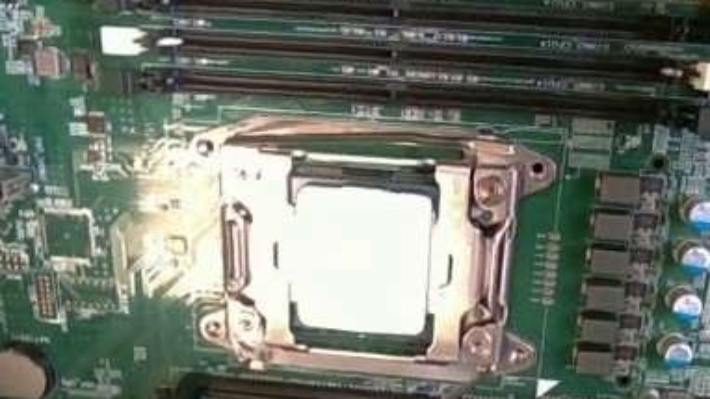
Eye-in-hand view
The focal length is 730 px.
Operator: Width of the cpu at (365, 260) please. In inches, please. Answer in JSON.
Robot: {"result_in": 1.7}
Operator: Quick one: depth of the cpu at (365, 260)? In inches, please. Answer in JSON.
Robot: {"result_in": 8.3}
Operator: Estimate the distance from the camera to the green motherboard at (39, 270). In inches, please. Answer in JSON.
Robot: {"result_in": 9.0}
